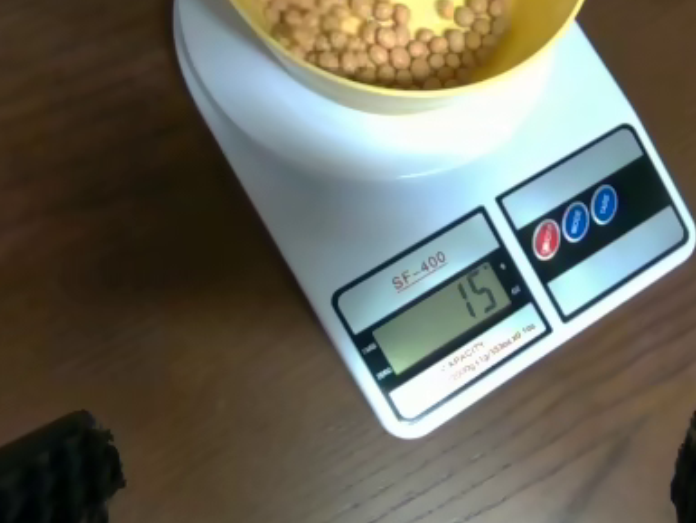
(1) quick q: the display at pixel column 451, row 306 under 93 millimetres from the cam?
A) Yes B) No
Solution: B)
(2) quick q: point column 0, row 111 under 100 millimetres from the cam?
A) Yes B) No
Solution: B)
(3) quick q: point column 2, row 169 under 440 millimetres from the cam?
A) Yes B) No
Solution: A)
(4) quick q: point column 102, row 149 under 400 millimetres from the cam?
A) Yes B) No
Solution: A)
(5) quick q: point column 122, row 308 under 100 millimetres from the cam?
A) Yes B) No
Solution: B)
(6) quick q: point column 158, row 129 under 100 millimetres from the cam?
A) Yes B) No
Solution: B)
